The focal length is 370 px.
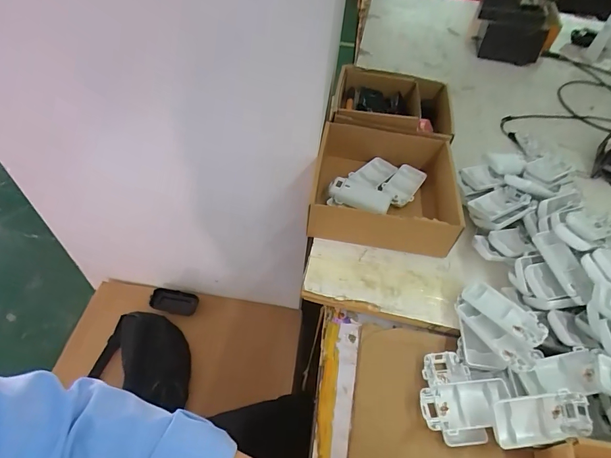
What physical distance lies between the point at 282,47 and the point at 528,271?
39.9 cm

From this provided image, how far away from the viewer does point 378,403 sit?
0.413 metres

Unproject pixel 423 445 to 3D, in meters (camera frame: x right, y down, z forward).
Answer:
(0.124, 0.227, 0.385)

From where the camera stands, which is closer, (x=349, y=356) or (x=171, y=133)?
(x=349, y=356)

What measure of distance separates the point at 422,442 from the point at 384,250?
23.8 centimetres

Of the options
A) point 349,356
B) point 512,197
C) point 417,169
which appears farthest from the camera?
point 417,169

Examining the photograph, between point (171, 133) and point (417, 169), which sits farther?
point (417, 169)

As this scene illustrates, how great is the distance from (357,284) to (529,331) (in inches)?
8.08

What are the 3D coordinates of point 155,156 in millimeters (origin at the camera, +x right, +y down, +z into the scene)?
(-228, -110, 561)

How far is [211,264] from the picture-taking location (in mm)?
751

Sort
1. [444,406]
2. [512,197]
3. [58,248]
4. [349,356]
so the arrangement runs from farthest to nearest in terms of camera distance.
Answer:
1. [58,248]
2. [512,197]
3. [349,356]
4. [444,406]

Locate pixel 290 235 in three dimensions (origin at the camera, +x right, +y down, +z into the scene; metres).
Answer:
(-0.028, 0.012, 0.662)

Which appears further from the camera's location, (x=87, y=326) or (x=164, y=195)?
(x=87, y=326)

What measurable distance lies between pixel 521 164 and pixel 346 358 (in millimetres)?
421

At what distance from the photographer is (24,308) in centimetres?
113.4

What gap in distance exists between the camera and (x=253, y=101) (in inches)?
14.88

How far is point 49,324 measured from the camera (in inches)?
44.77

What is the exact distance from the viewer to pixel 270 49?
0.835 ft

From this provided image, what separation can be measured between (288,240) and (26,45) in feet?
1.525

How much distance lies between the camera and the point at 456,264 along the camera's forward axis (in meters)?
0.527

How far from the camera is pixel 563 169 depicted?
0.601 meters

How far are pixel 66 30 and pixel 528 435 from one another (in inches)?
26.88

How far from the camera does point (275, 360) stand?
33.42 inches
